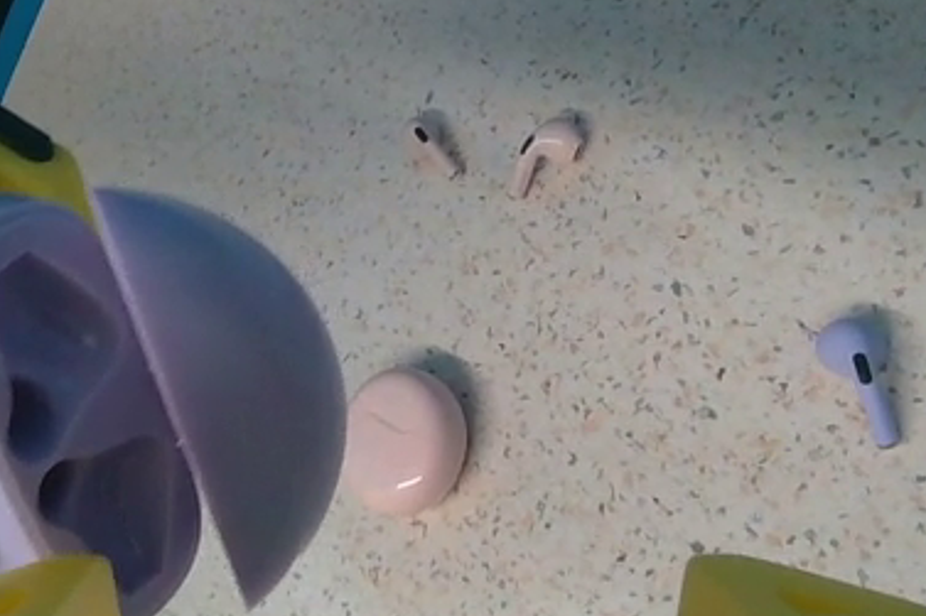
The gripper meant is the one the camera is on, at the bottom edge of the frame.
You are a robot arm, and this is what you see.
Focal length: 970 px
1. Should you shift left or right to be lined up with the open lavender case at pixel [84, 384]?
The open lavender case at pixel [84, 384]? left.
